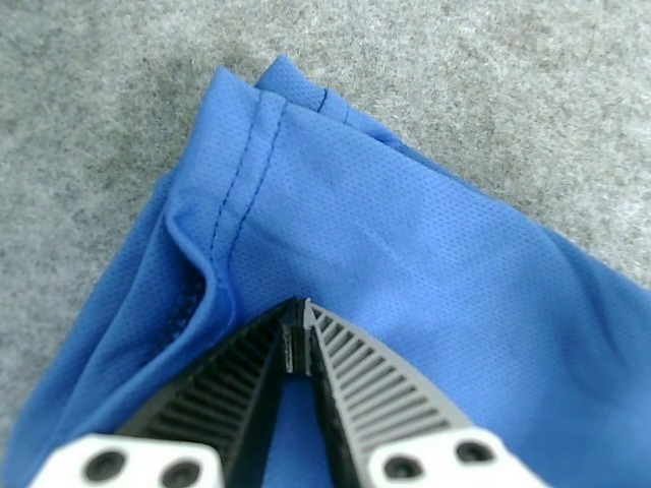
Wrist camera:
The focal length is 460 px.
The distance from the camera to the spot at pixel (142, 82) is 15.6 centimeters.
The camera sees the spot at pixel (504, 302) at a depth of 16.8 centimeters.
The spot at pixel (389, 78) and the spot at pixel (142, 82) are 8.5 centimeters apart.
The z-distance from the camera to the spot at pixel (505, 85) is 16.9 centimeters.
